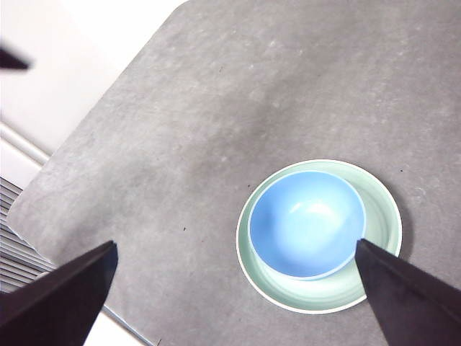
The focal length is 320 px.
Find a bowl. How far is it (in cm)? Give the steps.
Pixel: (305, 223)
Edge pixels: (282, 273), (331, 173)
Size in pixels = √((331 - 282)² + (273 - 173)²) = 111 px
Real size ≈ 13.3 cm
Depth = focal length · real size / size in pixels = 320 · 13.3 / 111 = 38.3 cm
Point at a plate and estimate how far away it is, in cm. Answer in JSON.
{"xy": [377, 201], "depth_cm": 39.4}
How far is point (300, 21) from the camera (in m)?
0.677
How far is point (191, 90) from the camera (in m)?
0.704
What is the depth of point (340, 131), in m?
0.486
